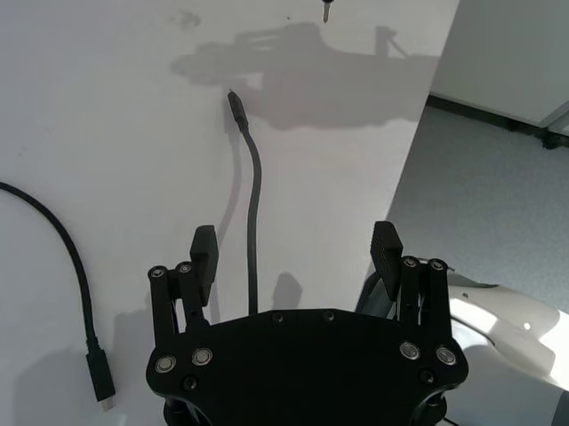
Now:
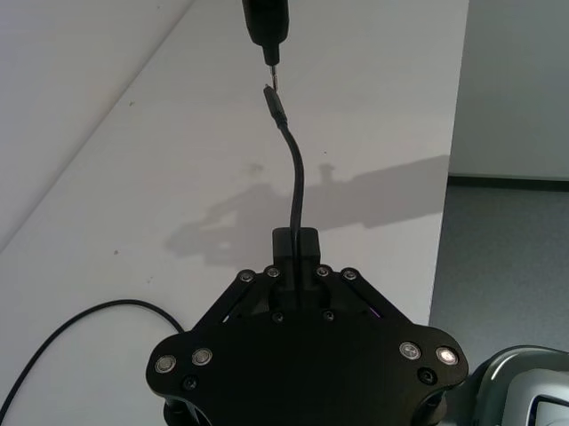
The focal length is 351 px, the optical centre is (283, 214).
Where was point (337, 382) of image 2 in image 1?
on the gripper
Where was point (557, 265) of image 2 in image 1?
[466, 193]
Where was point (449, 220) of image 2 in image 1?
hidden
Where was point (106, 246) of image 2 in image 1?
out of view
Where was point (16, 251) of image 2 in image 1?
out of view
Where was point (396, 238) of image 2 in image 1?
[353, 147]
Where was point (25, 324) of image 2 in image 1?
out of view
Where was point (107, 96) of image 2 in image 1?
out of view
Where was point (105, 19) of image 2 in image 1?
out of view
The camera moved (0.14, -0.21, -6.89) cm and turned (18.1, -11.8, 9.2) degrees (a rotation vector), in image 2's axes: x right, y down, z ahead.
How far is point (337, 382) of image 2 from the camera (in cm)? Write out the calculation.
Same point in image 1: it moves with the camera, so can't triangulate
Depth ≈ 9.2 cm
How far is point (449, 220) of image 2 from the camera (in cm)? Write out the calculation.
Same point in image 1: hidden, so can't triangulate
Depth ≈ 124.8 cm
